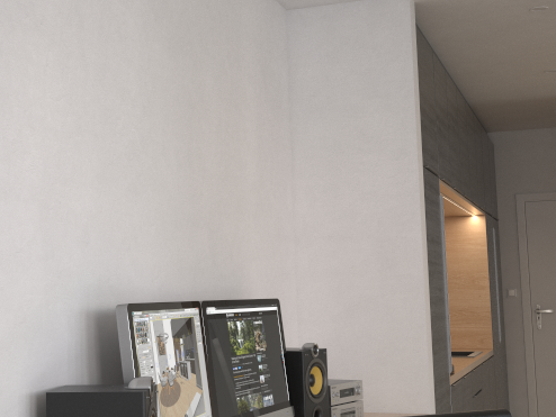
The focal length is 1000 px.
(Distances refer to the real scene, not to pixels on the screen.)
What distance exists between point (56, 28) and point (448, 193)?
3.83 m

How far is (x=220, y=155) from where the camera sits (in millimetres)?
3886

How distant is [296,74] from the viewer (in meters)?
4.92

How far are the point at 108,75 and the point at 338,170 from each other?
6.70ft

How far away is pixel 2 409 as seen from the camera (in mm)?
2308

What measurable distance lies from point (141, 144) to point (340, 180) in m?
1.81

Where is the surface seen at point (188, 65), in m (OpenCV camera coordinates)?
(-0.33, -0.52, 3.61)

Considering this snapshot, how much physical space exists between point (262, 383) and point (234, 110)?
1.12 meters

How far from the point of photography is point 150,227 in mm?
3198

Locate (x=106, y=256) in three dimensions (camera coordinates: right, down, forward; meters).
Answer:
(-0.50, 0.14, 2.88)

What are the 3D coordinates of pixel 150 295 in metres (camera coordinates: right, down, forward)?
(-0.41, 0.28, 3.17)

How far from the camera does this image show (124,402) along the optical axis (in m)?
2.37

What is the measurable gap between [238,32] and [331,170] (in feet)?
3.12

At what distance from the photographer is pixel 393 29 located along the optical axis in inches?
189

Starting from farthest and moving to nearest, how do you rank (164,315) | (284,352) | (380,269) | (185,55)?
(380,269)
(284,352)
(185,55)
(164,315)

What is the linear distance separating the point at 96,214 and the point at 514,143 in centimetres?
683

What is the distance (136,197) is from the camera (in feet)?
10.2

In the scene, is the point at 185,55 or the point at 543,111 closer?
the point at 185,55

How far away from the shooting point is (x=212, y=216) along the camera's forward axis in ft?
12.3

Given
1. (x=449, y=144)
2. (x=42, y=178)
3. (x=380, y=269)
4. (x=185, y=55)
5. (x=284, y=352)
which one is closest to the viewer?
(x=42, y=178)

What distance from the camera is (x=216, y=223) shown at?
381cm

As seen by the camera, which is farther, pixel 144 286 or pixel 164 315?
pixel 144 286

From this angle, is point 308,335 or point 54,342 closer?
point 54,342
